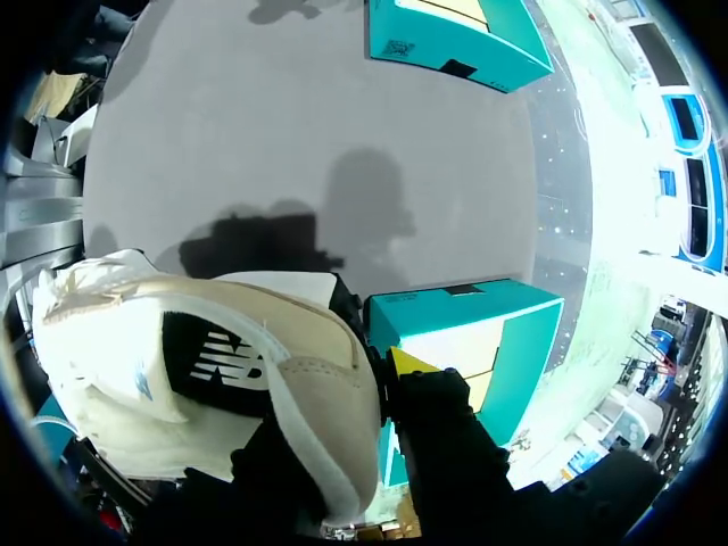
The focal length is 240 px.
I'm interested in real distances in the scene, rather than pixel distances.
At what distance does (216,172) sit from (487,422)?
0.768 meters

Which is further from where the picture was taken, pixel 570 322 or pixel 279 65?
pixel 570 322

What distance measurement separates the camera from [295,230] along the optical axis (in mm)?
333

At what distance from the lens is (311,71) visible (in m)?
0.285

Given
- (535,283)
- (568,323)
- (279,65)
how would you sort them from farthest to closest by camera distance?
(568,323) → (535,283) → (279,65)

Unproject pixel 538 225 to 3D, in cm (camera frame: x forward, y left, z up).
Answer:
(42.8, -36.8, 7.9)

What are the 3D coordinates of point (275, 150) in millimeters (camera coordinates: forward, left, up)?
(304, 135, 161)

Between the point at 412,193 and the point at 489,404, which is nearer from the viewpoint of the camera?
the point at 412,193

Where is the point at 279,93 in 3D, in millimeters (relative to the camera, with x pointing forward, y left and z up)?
(284, 137, 257)

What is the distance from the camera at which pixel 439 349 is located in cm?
41.7

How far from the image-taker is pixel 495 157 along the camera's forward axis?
1.236 feet

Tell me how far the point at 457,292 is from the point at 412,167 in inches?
8.24

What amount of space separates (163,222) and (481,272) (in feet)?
1.841

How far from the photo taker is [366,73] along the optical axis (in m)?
0.303

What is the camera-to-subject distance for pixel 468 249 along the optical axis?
0.397 meters

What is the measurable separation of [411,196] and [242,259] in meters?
0.272

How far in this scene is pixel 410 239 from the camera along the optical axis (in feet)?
1.218

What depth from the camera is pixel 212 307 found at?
0.074 metres

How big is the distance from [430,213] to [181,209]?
1.304 feet

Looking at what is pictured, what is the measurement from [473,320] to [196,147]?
463 mm

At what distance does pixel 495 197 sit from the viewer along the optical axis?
391 millimetres

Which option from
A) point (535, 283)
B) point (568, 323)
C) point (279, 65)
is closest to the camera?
point (279, 65)

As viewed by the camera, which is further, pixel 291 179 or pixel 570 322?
pixel 570 322
